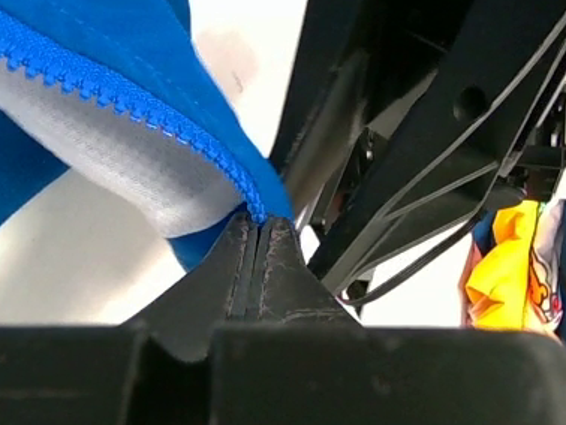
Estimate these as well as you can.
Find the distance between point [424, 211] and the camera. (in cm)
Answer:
approximately 18.7 centimeters
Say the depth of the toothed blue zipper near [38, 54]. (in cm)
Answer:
approximately 11.4 centimeters
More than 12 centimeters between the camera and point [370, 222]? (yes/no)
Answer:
yes
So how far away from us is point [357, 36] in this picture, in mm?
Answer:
approximately 157 millimeters
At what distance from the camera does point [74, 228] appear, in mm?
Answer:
approximately 245 millimeters
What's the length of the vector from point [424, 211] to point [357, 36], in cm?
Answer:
approximately 6.2 centimeters
